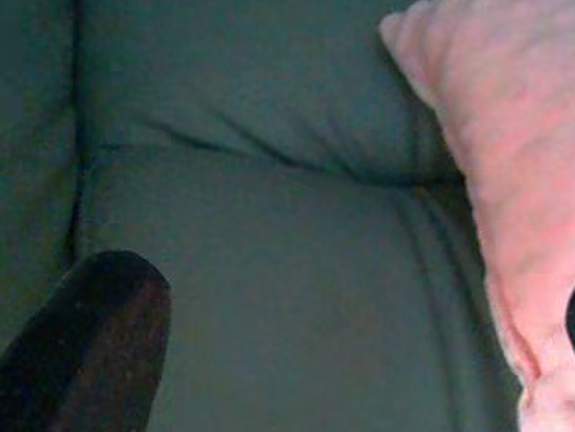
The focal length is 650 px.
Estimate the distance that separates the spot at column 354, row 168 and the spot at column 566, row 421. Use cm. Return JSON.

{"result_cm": 16}

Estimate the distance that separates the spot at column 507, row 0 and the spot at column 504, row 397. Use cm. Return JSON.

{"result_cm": 17}

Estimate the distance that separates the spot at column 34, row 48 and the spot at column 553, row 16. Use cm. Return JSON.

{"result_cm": 23}

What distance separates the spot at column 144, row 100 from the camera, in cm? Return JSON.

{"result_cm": 33}

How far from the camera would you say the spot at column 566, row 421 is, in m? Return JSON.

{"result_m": 0.20}

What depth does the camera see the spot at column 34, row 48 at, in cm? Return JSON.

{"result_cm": 31}

